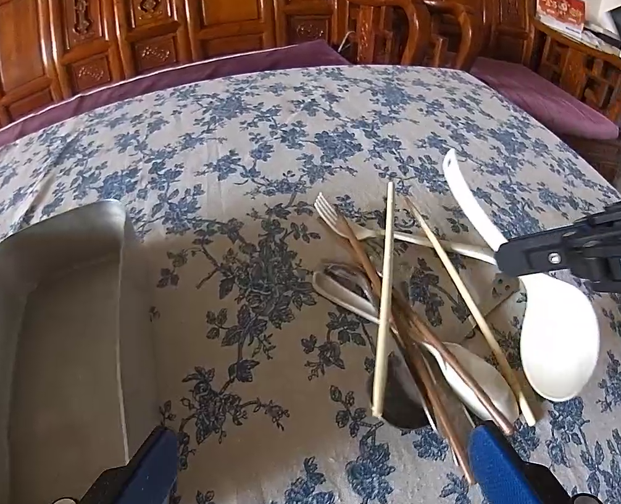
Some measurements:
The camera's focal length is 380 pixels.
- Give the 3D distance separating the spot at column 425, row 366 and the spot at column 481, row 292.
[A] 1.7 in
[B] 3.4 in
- B
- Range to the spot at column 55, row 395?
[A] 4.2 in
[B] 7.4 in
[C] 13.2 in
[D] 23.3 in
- B
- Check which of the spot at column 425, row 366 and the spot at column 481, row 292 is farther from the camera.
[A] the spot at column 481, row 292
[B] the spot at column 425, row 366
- A
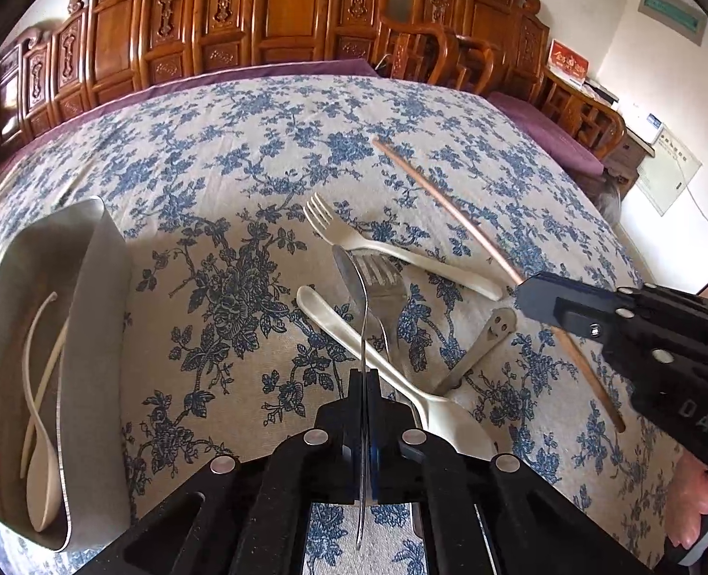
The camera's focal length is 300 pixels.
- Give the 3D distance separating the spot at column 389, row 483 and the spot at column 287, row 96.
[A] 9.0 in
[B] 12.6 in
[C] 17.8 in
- C
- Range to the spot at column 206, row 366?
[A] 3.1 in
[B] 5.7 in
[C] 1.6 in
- B
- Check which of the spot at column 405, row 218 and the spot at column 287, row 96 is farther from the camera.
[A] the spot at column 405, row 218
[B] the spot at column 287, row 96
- B
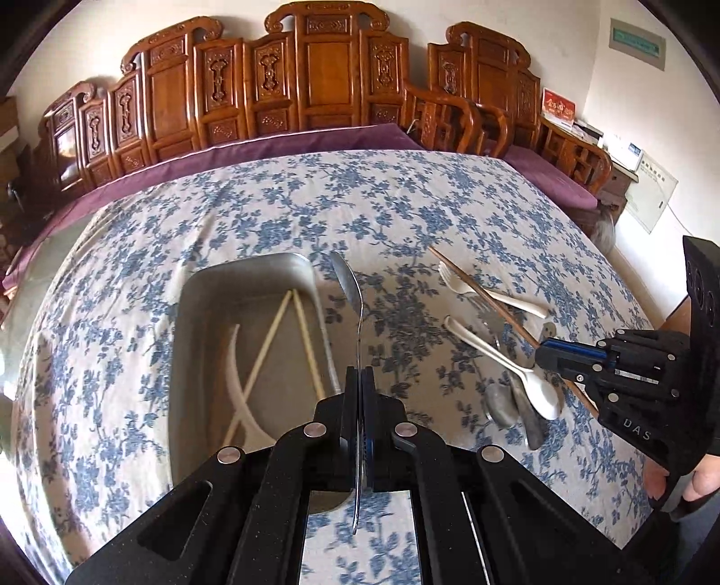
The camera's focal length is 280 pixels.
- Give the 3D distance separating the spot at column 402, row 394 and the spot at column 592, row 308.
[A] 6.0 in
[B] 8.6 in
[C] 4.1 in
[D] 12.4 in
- D
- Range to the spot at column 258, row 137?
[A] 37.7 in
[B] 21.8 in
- A
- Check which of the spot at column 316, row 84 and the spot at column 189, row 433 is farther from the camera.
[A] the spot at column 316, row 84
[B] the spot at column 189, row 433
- A
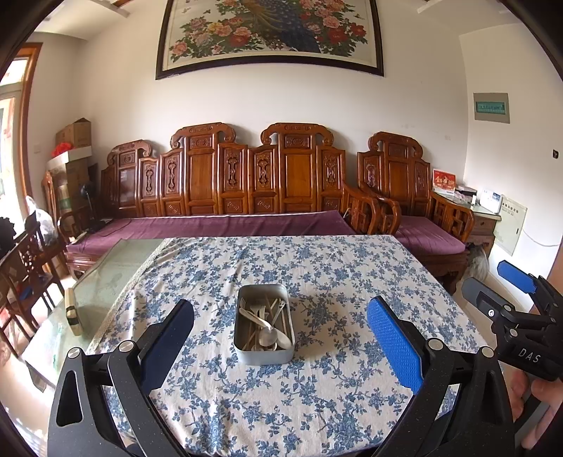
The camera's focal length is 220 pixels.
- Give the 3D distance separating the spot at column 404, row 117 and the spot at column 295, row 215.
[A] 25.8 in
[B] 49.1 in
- B
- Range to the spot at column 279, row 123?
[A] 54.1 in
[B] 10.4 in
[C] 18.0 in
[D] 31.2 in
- A
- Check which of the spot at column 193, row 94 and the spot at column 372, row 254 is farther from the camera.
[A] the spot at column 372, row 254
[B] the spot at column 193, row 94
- B
